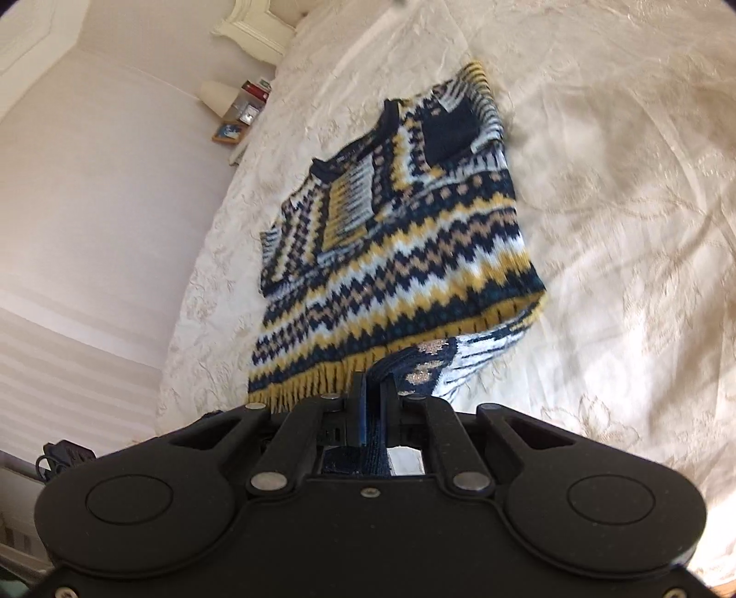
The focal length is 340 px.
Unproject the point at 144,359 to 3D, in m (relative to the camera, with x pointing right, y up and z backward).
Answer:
(-0.971, -0.244, -1.207)

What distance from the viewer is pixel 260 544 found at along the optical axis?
0.132 ft

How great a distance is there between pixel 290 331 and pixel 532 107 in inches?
14.50

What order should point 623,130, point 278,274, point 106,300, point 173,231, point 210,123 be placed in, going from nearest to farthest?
point 623,130 < point 278,274 < point 106,300 < point 173,231 < point 210,123

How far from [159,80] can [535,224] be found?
2316 millimetres

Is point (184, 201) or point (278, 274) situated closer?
point (278, 274)

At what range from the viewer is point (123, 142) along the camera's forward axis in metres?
1.303

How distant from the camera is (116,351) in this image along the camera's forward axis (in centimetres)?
111.7

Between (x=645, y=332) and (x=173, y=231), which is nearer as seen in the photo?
(x=645, y=332)

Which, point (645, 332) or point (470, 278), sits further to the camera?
point (470, 278)

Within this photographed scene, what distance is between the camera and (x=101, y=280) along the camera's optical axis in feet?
3.704

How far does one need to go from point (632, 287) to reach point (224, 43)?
2.087 metres

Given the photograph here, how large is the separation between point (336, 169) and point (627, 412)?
0.486 meters

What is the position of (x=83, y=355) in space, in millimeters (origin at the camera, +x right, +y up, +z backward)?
(-1165, -218, -999)

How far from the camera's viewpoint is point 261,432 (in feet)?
0.268

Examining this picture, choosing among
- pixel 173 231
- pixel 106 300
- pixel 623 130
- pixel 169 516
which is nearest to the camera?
pixel 169 516

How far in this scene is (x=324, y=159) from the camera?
54.5cm

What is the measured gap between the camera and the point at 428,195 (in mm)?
313

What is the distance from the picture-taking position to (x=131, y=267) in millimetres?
1255

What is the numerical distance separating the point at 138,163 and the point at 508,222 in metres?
1.848

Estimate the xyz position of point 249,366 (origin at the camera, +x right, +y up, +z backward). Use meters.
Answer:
(-0.180, -0.094, -0.469)

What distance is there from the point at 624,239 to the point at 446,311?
0.459ft

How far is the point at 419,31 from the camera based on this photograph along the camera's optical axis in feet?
1.576
